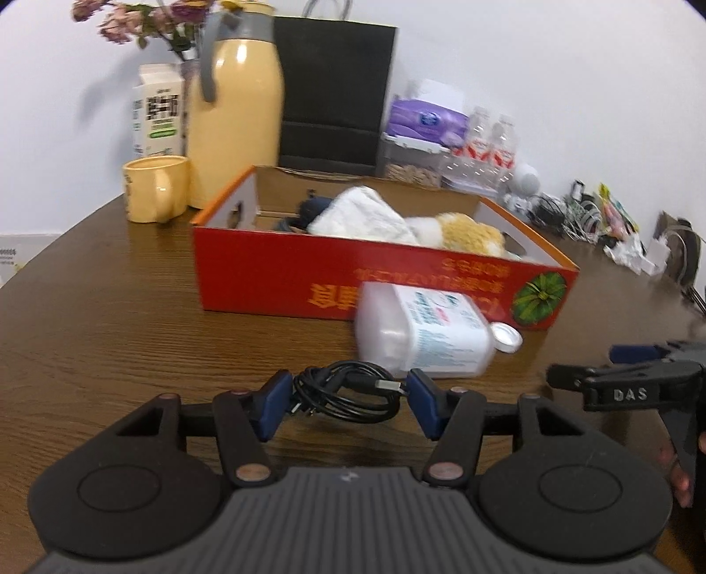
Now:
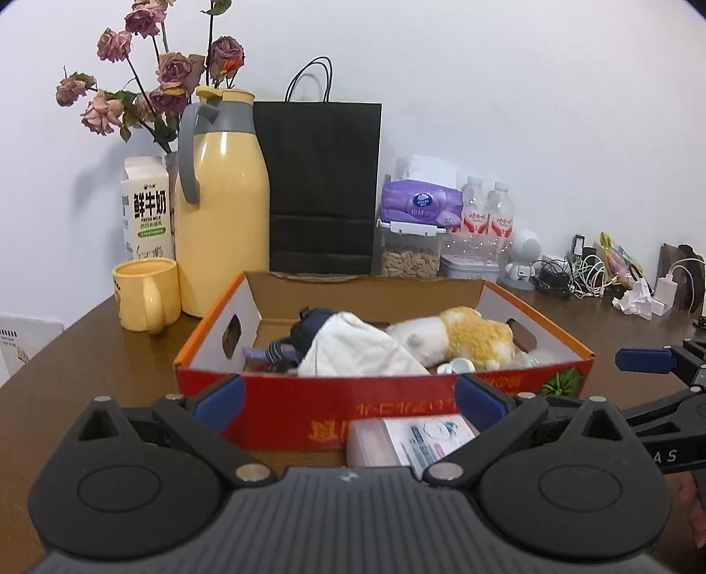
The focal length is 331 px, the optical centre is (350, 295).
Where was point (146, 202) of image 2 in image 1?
[158, 105]
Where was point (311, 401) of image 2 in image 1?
[316, 261]
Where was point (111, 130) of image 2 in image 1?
[129, 39]
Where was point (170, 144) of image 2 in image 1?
[185, 52]
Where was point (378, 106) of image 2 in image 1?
[394, 30]
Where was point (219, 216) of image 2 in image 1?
[233, 114]
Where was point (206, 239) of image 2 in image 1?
[219, 135]
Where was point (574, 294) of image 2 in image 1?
[568, 235]
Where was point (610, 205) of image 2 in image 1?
[613, 160]
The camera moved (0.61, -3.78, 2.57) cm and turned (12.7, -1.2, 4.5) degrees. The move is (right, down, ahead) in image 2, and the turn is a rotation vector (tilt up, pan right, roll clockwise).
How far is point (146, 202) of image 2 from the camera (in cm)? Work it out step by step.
Same point in image 1: (158, 105)
Lens distortion: too large to triangulate
Depth by eye ~ 43.6 cm
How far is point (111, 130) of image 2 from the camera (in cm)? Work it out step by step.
Same point in image 1: (129, 39)
Lens distortion: too large to triangulate
Depth by eye ~ 37.6 cm
